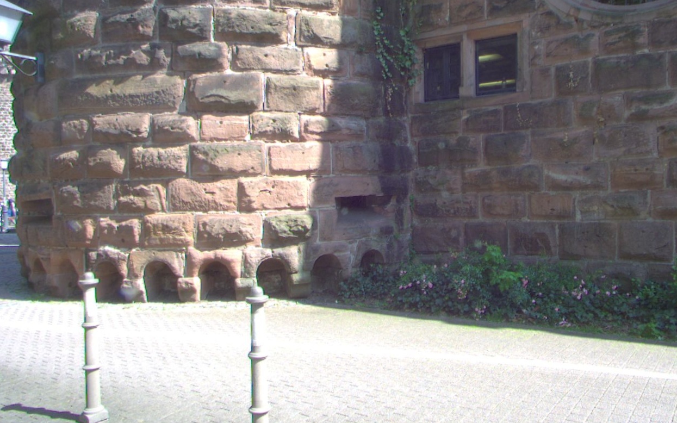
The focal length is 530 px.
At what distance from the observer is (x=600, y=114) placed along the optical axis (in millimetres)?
6351

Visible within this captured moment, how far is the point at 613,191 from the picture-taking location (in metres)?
6.32

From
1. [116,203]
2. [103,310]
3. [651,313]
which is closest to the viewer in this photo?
[651,313]

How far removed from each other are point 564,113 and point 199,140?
185 inches

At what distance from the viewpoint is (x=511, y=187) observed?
23.2 feet

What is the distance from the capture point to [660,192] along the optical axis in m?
5.99

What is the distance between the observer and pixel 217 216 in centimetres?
702

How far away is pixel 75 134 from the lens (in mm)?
7409

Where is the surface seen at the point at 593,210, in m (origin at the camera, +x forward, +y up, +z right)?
(6.47, 0.02, 3.24)

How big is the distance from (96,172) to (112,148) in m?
0.41

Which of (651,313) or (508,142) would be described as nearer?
(651,313)

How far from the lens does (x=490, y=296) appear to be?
6.15 metres

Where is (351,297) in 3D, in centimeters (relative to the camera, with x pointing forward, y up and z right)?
(734, -113, 19)

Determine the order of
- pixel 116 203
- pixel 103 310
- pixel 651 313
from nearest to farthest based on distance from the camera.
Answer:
pixel 651 313, pixel 103 310, pixel 116 203

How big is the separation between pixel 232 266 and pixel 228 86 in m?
2.19

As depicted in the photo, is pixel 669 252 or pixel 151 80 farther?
pixel 151 80

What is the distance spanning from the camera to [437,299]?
21.2 feet

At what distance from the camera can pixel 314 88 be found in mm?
7164

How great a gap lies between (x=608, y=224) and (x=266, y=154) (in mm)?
4445

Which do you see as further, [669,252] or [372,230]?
[372,230]

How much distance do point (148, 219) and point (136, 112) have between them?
1.31m

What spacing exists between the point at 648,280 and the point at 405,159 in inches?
143

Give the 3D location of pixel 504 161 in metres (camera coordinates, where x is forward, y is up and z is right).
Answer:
(7.15, 0.66, 2.29)
